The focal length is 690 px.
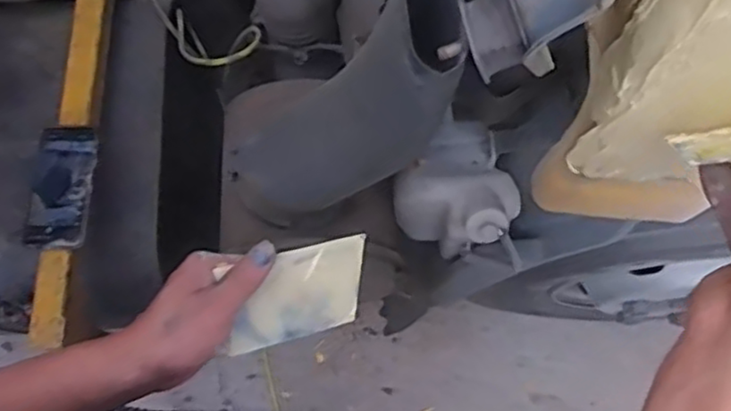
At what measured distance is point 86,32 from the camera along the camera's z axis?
94.6 centimetres

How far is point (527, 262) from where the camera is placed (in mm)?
826

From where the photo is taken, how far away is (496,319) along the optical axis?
1.51 metres

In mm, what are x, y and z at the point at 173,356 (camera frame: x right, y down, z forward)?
(-139, 110, 503)

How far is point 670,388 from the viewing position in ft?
1.05

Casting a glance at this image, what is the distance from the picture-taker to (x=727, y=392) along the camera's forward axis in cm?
29.7

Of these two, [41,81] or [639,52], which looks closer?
[639,52]

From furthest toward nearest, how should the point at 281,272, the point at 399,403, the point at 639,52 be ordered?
the point at 399,403 → the point at 281,272 → the point at 639,52

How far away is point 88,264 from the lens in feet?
2.96

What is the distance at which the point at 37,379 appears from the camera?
487 millimetres

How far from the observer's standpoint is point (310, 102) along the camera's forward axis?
2.783ft

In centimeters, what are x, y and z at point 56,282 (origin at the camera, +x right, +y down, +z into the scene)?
(-37.0, 9.3, 82.9)

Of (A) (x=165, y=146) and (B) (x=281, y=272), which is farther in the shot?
(A) (x=165, y=146)

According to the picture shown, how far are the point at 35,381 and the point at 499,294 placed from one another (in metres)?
0.80

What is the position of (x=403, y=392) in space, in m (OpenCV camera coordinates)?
(0.081, 0.400, 1.477)

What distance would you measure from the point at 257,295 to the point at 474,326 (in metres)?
1.02

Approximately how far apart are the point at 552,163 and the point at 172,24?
2.274 ft

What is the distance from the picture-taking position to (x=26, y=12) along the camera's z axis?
41.20 inches

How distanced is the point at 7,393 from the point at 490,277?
1.884 ft

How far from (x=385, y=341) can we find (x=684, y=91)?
3.963ft

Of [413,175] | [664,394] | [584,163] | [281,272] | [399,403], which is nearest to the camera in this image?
[664,394]

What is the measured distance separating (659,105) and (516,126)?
0.38 m

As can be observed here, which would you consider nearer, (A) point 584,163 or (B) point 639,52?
(B) point 639,52
